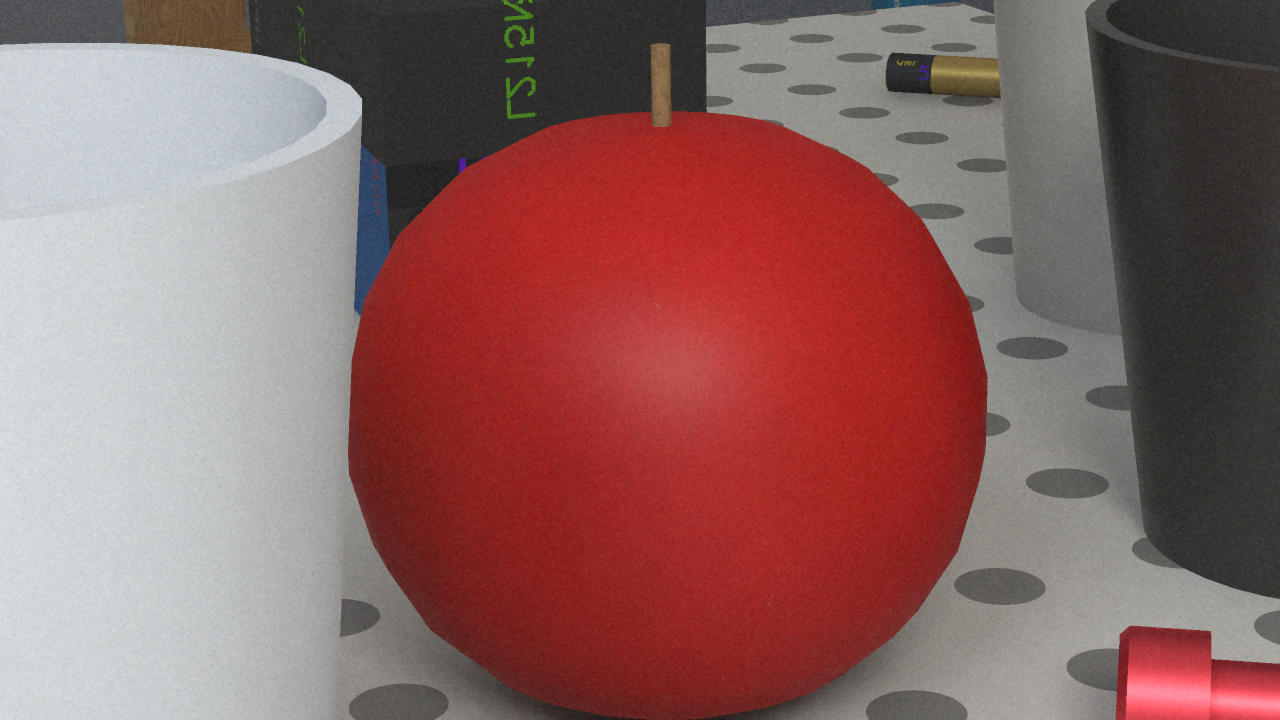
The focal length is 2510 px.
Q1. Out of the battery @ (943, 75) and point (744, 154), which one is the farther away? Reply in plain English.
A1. Of the pair the battery @ (943, 75) and point (744, 154), the one farther out is the battery @ (943, 75).

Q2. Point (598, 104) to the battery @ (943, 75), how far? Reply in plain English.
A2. The 3D distance between point (598, 104) and the battery @ (943, 75) comes to 0.22 m.

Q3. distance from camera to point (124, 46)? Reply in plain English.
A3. The scene depth at point (124, 46) is 0.24 m.

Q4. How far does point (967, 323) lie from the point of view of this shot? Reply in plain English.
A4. From where the picture was taken, point (967, 323) is about 0.32 m away.

